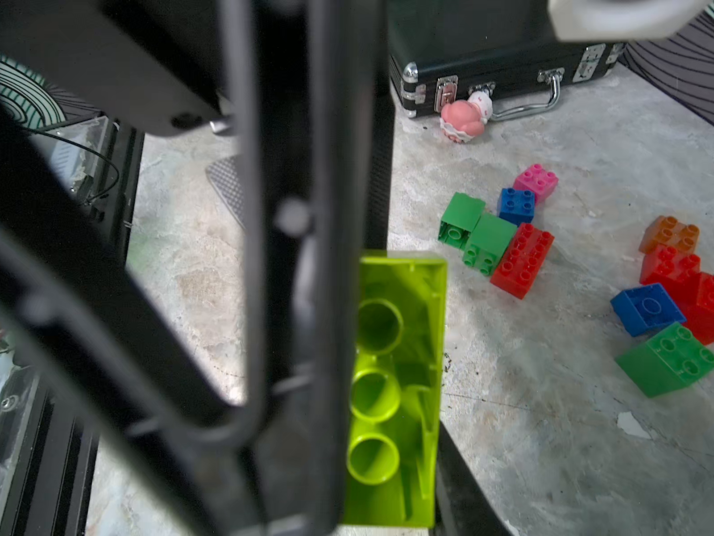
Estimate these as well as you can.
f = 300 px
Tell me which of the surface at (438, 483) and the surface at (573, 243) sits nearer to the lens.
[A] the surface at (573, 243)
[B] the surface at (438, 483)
B
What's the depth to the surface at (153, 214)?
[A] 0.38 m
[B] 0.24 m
A
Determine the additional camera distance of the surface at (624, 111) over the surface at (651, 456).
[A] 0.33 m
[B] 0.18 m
B
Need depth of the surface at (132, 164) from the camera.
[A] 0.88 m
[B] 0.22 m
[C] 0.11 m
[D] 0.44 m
D
